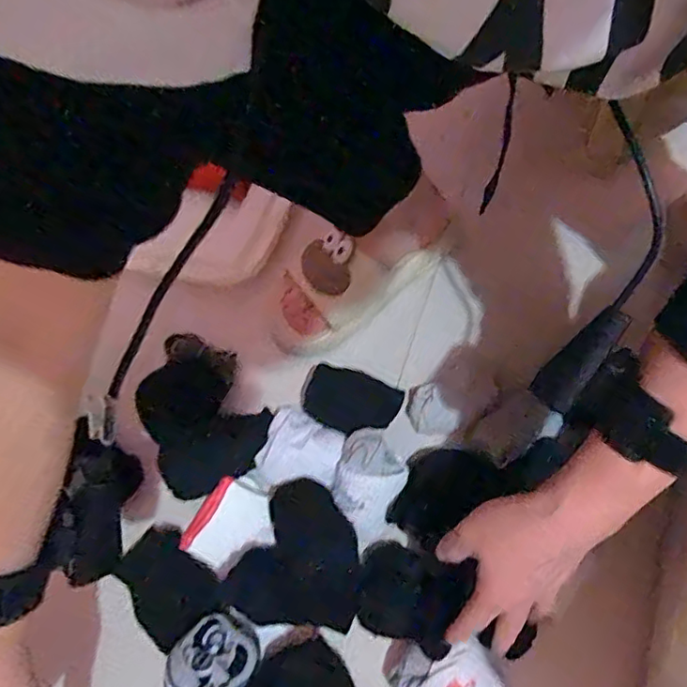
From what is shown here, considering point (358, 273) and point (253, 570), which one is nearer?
point (253, 570)

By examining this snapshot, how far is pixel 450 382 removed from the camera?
1.908 feet

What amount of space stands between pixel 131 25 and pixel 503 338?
1.598 ft

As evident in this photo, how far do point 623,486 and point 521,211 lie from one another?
1.459 ft

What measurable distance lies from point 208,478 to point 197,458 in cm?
2.3

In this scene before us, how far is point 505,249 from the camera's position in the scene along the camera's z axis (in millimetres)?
645

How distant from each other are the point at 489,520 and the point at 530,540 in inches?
1.38

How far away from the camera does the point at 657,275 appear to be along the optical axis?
0.58 meters

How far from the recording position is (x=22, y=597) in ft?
1.01

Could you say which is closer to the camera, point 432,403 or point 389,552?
point 389,552

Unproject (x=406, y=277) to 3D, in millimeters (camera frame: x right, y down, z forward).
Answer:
(77, -73, 639)

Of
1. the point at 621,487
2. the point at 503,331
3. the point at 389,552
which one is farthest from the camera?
the point at 503,331

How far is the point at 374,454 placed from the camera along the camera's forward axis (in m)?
0.49

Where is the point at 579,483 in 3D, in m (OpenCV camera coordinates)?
(0.134, 0.079, 0.295)

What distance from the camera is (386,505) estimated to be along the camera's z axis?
493 millimetres

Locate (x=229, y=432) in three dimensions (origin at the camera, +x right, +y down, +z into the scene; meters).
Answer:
(-0.107, 0.091, 0.589)

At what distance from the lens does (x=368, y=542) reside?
48.8cm

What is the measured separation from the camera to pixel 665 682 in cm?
38.1

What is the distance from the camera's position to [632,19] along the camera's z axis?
0.23 m

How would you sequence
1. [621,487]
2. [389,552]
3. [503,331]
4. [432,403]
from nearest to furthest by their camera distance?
[621,487] → [389,552] → [432,403] → [503,331]

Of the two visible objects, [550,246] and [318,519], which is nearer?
[318,519]

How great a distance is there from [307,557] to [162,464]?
17.0 centimetres

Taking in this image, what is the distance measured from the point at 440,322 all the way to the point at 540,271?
0.13 m
